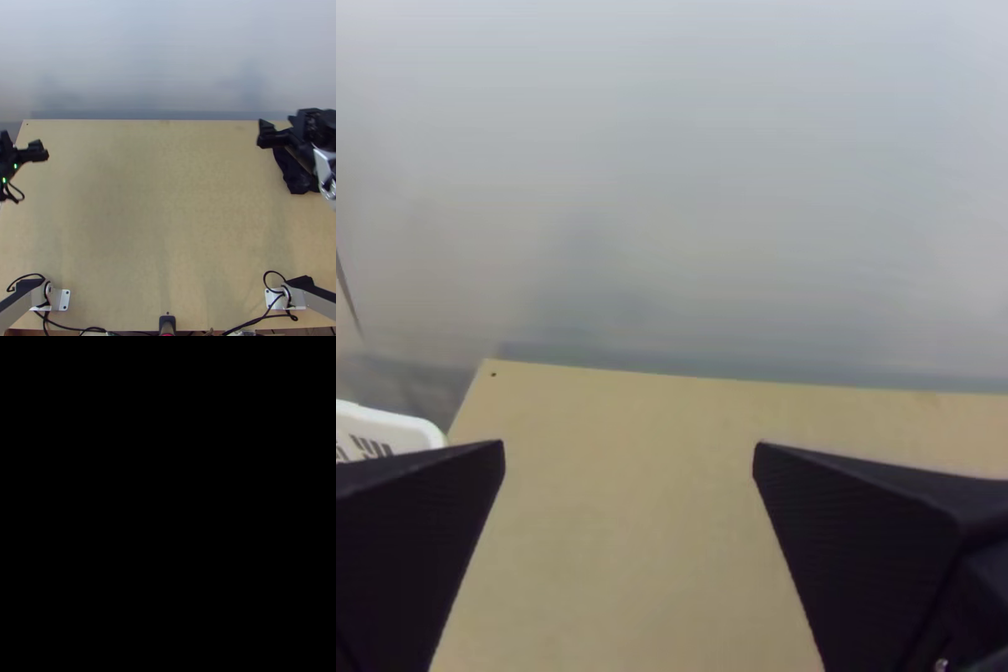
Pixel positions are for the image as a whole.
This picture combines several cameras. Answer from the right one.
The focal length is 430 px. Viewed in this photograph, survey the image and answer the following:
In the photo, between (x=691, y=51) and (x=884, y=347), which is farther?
(x=884, y=347)

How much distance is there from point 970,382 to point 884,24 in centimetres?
61.2

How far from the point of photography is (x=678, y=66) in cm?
41.4

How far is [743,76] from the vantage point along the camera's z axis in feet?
1.365

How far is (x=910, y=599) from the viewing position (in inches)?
1.96

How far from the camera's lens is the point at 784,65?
1.321 ft

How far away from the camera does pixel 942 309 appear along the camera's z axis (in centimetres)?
57.7

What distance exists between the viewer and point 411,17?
13.97 inches

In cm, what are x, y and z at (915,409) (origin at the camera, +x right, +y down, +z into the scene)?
(32.5, 9.5, 49.8)

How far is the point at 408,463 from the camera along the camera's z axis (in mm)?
65

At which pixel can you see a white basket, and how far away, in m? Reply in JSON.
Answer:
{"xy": [340, 409], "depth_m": 0.419}

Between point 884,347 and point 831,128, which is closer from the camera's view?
point 831,128

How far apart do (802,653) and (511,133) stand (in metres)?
0.635

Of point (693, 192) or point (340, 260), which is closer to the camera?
point (693, 192)

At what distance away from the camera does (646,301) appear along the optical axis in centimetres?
60.6

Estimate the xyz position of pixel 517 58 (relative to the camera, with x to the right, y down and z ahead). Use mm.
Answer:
(-173, -330, 406)

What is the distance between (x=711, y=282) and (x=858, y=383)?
1.032 feet

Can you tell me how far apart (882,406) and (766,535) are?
0.245 meters
